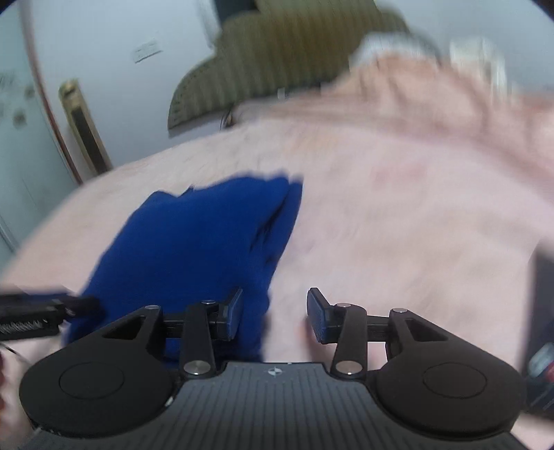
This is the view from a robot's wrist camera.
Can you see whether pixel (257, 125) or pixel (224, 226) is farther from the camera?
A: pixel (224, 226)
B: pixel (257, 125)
B: pixel (257, 125)
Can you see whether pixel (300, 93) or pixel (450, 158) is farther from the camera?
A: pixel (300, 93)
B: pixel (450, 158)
A: pixel (300, 93)
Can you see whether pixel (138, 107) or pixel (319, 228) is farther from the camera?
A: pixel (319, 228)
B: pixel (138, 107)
B: pixel (138, 107)
